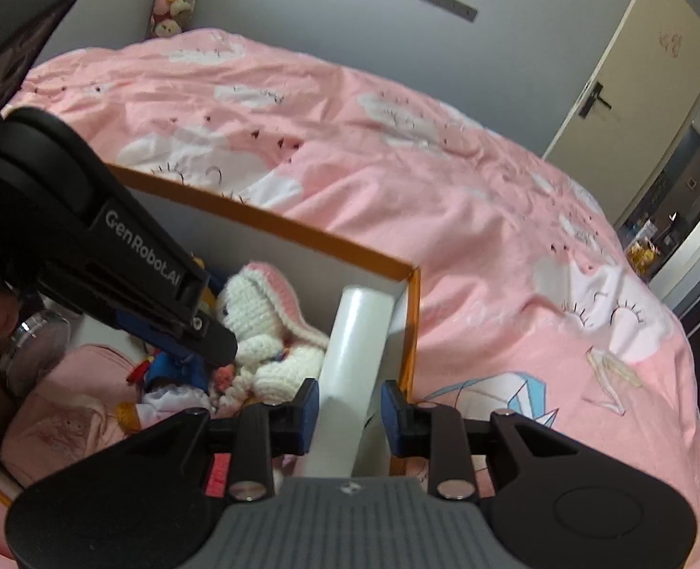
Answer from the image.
### I want to know how far the spot at pixel (x=167, y=265) is from the camera.
[1] 15.7 cm
[2] 9.4 cm
[2]

### I want to know how far the spot at pixel (x=150, y=153) is from the camera.
[1] 37.2 cm
[2] 78.9 cm
[3] 17.6 cm
[1]

### I want to know how far the spot at pixel (x=240, y=445) is from the camera.
[1] 12.2 cm
[2] 7.0 cm
[2]

### I want to know how far the spot at pixel (x=495, y=438) is from the camera.
[1] 15.2 cm
[2] 7.8 cm
[2]

### I want to know how far the spot at pixel (x=589, y=73) is from the camera.
[1] 144.5 cm
[2] 210.3 cm
[3] 99.3 cm
[4] 68.2 cm
[1]

